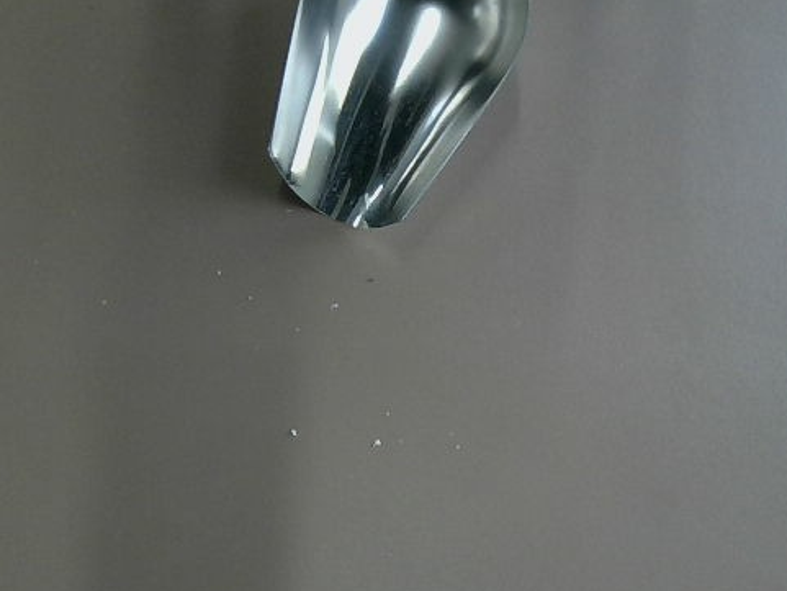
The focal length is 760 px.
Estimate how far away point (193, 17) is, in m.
0.36
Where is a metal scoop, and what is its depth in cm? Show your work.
Position in the image: (414, 2)
Edge pixels: (293, 32), (496, 86)
Apparent size = sqrt((496 - 293)^2 + (86 - 32)^2) = 210 px
Actual size ≈ 9.1 cm
Distance from the camera = focal length * actual size / apparent size = 760 * 9.1 / 210 = 32.9 cm
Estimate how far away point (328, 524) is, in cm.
35.6
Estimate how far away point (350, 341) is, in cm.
35.8
